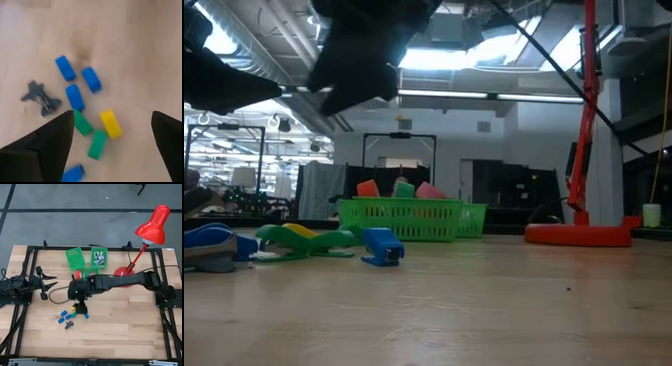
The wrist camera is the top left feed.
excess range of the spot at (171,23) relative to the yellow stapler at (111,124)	45 millimetres.
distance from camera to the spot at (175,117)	227 millimetres.
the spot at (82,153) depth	234 millimetres.
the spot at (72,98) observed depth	236 millimetres.
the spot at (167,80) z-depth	242 millimetres.
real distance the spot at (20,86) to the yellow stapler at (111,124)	161 millimetres.
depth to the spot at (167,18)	267 millimetres.
